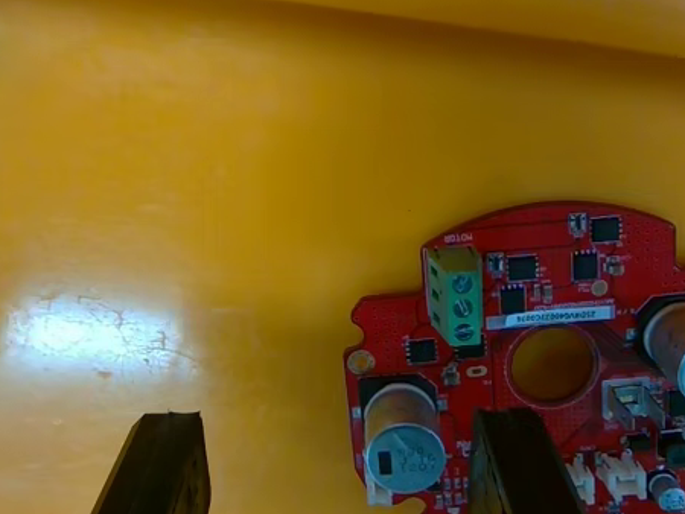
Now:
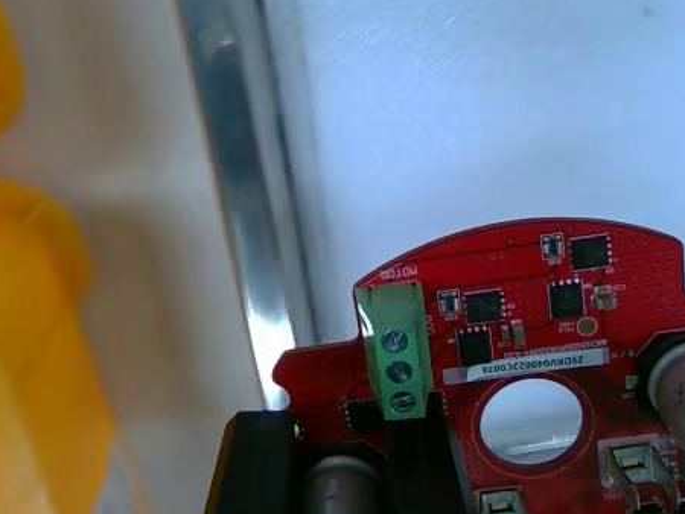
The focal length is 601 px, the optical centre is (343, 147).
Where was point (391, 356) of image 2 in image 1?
moved
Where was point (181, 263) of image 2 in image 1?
out of view
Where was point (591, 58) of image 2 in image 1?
out of view
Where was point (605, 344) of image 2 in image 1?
moved
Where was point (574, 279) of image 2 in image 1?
moved
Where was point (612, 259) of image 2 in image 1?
moved
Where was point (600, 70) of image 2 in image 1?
out of view
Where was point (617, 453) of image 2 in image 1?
moved
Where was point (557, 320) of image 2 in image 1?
moved
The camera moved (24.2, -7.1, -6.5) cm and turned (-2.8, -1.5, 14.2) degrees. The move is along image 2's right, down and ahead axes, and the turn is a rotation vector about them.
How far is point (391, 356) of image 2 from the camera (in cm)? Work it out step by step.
Same point in image 1: it moved, so can't triangulate
Estimated depth ≈ 9.5 cm
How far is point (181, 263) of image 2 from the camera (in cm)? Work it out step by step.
Same point in image 1: out of view, so can't triangulate
Estimated depth ≈ 18.8 cm
